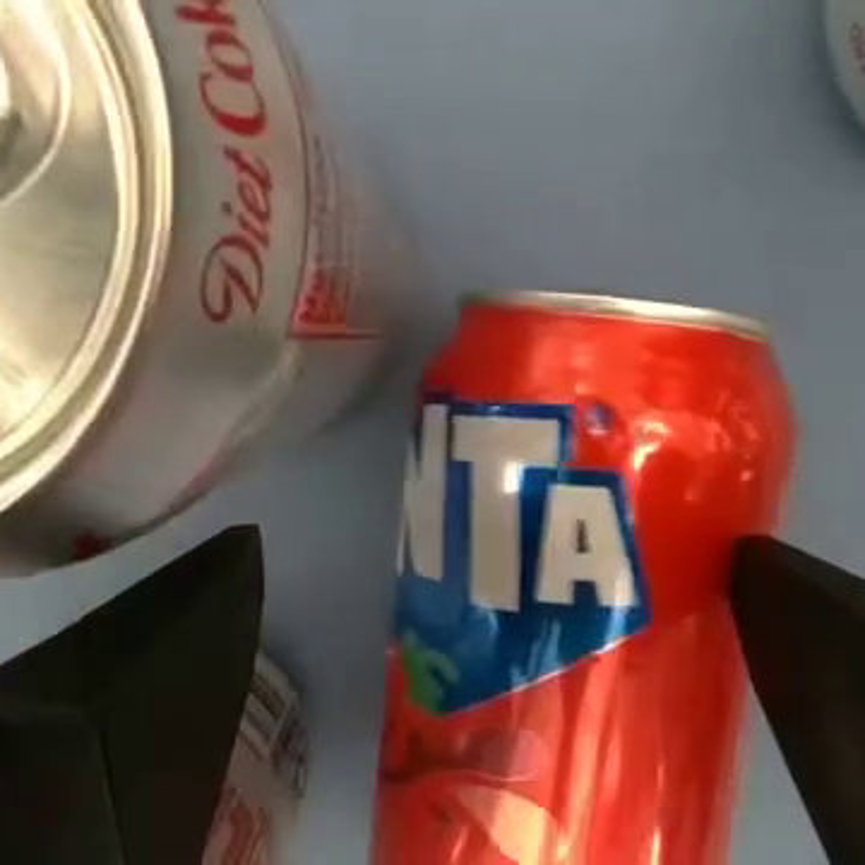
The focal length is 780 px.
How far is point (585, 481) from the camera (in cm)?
9.6
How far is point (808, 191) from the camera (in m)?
0.151
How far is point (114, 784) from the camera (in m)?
0.064
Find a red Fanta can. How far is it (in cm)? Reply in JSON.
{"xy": [580, 553], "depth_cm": 9.7}
